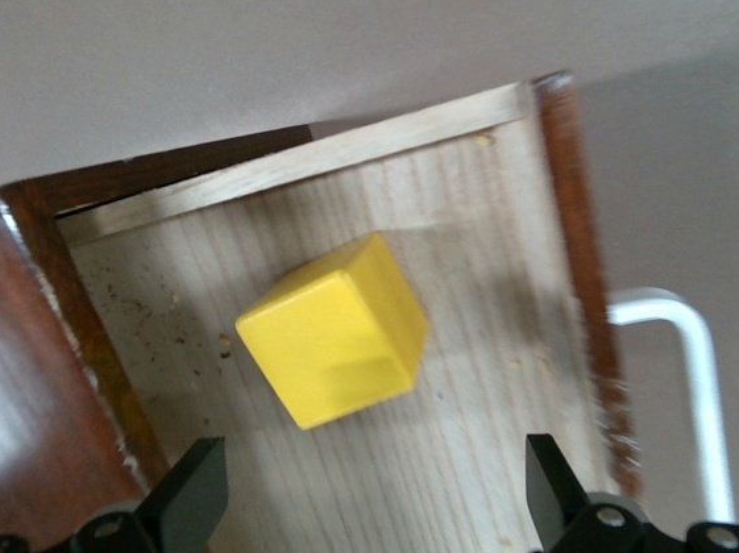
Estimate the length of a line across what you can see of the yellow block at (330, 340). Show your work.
Physical span ≈ 5.7 cm
Endpoints: (265, 376), (413, 296)
Apparent span = √((413 - 265)² + (376 - 296)²) = 168 px
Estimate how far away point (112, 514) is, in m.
0.107
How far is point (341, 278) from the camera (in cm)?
14.7
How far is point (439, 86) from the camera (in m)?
0.302
